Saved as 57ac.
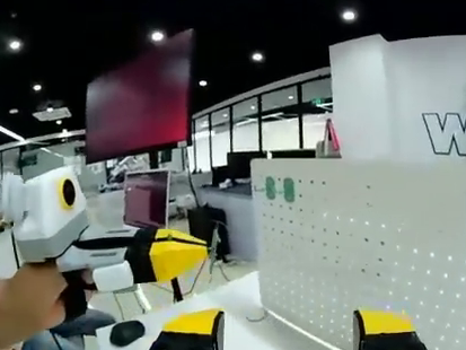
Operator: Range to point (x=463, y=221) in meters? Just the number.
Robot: 0.17
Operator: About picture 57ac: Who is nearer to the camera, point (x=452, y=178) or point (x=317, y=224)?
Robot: point (x=452, y=178)
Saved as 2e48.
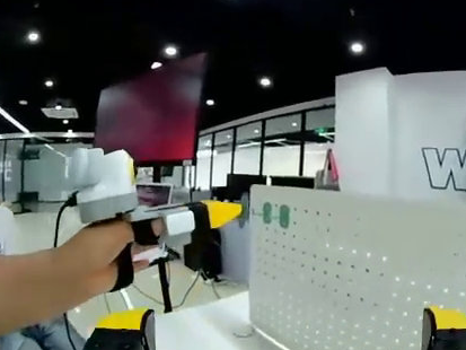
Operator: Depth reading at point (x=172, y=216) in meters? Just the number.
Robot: 0.23
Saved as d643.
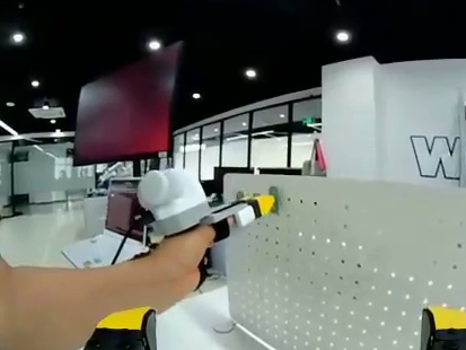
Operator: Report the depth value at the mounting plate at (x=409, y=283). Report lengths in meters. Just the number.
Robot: 0.20
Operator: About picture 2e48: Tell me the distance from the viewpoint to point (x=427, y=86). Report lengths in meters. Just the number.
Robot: 1.93
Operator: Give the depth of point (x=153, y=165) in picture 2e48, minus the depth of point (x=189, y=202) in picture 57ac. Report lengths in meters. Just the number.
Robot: -4.24
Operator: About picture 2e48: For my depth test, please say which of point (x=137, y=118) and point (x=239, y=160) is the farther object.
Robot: point (x=239, y=160)
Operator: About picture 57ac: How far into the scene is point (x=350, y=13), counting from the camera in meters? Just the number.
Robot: 1.83
